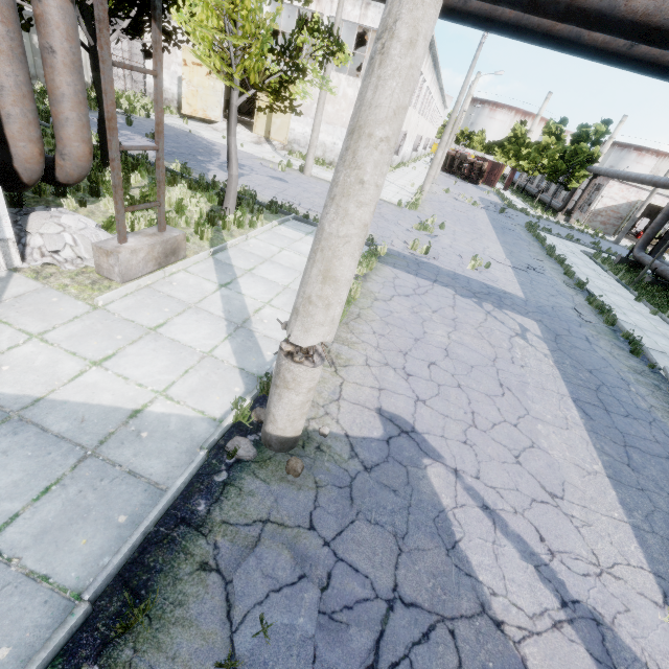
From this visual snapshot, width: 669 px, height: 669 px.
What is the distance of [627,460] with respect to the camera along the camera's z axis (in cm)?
580

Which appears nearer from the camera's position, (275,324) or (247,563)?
(247,563)

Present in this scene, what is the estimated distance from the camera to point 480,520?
13.5 ft

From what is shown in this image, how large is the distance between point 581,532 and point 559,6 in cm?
584

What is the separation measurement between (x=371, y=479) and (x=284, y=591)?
1585 millimetres

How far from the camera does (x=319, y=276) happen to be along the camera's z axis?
3068 millimetres

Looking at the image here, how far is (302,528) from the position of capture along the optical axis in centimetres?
349

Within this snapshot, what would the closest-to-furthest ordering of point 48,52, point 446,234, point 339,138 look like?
1. point 48,52
2. point 446,234
3. point 339,138

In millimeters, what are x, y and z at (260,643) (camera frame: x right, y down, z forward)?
(-588, 2466, 2670)

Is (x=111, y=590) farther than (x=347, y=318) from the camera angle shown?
No

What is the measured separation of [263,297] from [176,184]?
7219mm

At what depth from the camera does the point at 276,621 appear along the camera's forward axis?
2.72 meters

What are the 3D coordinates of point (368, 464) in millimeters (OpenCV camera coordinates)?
(441, 1690, 4344)

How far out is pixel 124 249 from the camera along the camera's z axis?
19.6 feet

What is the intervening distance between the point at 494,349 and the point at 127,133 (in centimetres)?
1899

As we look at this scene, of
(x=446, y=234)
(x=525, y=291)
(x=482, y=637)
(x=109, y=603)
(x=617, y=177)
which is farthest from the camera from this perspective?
(x=617, y=177)

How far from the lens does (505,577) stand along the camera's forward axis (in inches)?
143

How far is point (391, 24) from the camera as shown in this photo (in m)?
2.36

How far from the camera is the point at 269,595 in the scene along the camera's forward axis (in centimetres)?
291

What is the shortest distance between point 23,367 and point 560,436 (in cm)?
815

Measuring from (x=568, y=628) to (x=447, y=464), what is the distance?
1.90 m

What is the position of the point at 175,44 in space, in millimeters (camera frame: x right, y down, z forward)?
(-5000, -9099, 10492)

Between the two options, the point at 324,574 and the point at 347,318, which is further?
the point at 347,318
